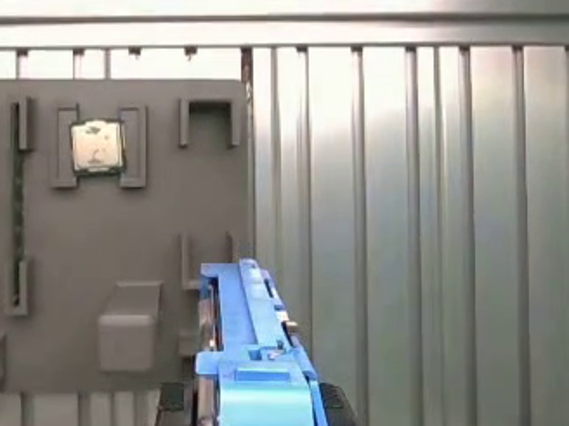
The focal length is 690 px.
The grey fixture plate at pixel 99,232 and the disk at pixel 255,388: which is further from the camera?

It would be the grey fixture plate.

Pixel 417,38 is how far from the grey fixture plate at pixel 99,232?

I'd say 267 millimetres.

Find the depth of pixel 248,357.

Somewhere near 152 millimetres.

